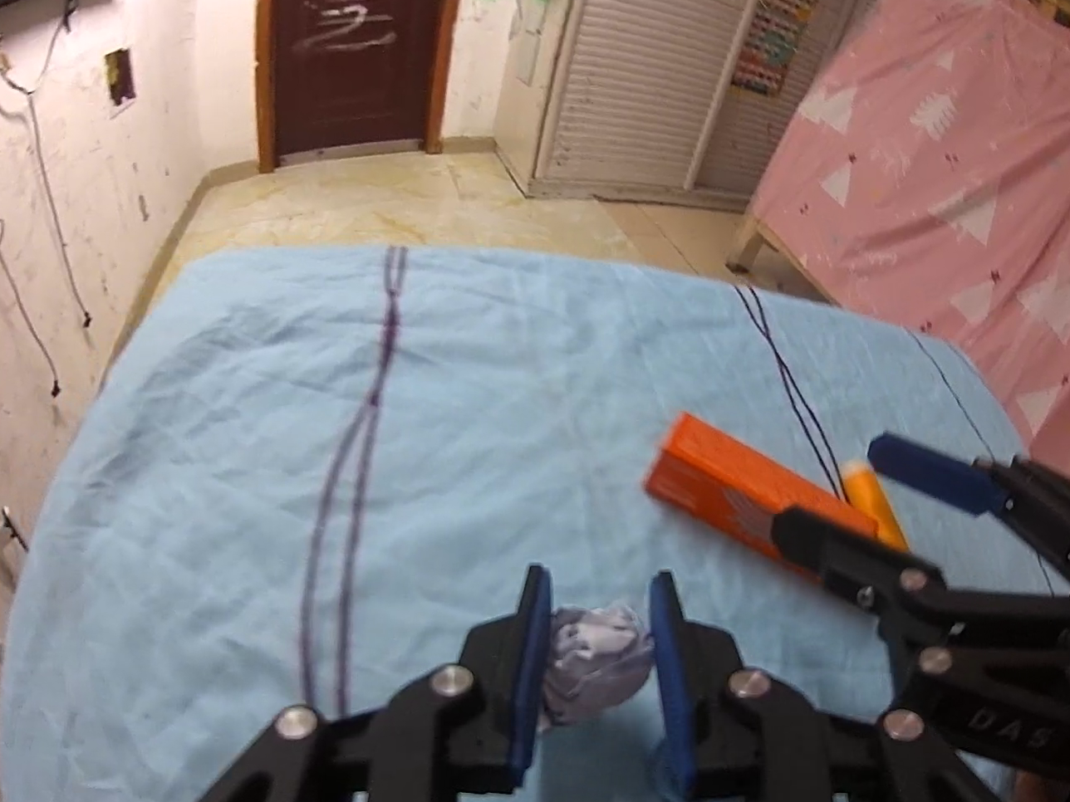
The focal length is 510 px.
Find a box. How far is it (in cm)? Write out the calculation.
Position in the image: (704, 472)
Opposite edges: (741, 540), (783, 466)
Apparent size = √((783 − 741)² + (540 − 466)²) = 85 px
Physical size ≈ 3.2 cm
Depth = focal length × physical size / apparent size = 510 × 3.2 / 85 = 19.2 cm
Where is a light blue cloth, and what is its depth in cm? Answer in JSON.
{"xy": [537, 386], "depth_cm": 21.1}
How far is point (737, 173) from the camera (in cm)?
216.5
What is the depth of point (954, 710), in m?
0.079
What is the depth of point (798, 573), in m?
0.185
